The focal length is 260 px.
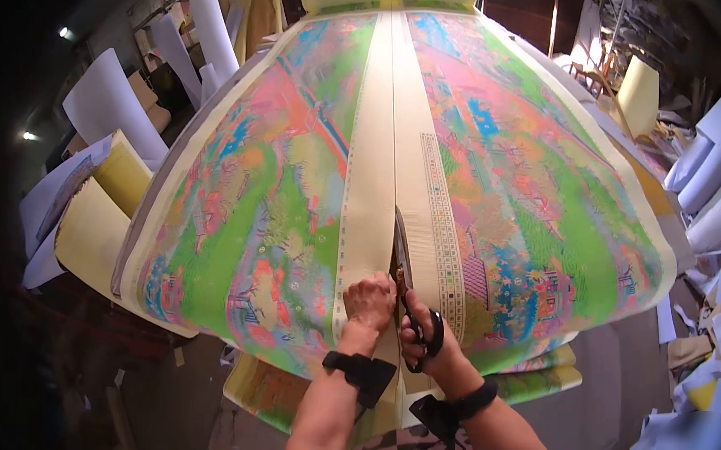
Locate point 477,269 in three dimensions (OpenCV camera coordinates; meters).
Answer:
(0.179, 0.068, 0.365)

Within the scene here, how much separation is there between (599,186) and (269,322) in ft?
2.629

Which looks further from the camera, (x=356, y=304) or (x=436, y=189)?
(x=436, y=189)

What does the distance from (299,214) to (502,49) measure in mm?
1354

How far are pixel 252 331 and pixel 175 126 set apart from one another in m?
2.766

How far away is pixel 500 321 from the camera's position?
0.335 metres

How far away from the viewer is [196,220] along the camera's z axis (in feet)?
1.801

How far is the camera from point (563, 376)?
2.130 feet

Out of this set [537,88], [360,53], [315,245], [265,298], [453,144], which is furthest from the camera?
[360,53]

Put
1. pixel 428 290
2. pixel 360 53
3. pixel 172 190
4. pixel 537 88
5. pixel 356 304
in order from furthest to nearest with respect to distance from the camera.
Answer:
pixel 360 53 > pixel 537 88 > pixel 172 190 > pixel 428 290 > pixel 356 304

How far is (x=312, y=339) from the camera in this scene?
37.9 centimetres

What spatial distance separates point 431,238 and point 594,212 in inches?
16.13

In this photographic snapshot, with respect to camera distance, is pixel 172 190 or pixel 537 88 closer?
pixel 172 190

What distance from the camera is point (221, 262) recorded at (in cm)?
46.4

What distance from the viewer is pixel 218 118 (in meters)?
0.830

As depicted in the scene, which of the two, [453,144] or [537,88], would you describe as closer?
[453,144]

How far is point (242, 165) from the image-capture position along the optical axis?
0.634 meters

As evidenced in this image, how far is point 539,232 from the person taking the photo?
0.387 meters

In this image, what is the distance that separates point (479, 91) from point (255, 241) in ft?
2.594

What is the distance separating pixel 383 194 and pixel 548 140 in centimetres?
51.5

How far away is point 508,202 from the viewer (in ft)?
1.442

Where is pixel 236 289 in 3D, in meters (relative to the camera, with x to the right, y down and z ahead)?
(-0.226, 0.110, 0.419)

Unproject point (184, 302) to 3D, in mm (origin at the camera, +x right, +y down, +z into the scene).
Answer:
(-371, 150, 428)
